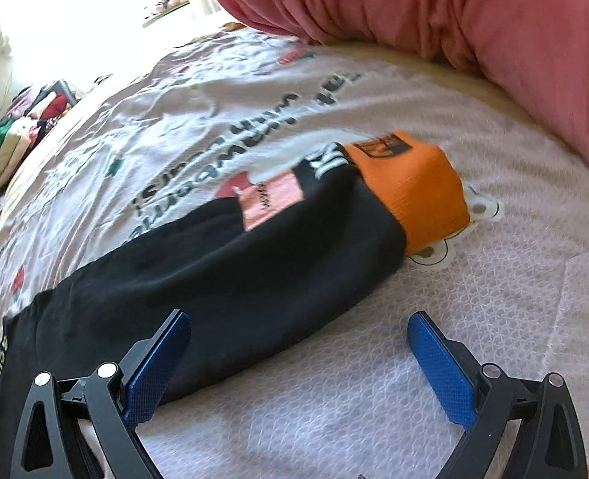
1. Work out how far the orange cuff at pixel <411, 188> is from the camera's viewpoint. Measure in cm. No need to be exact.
Maybe 12 cm.
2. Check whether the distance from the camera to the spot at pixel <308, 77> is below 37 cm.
Yes
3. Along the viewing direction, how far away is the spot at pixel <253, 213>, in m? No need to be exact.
0.17 m.
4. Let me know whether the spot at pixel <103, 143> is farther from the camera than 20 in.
No
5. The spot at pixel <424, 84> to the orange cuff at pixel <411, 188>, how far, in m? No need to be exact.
About 0.15 m, straight-line.
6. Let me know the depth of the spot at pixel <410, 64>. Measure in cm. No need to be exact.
It's 23 cm away.
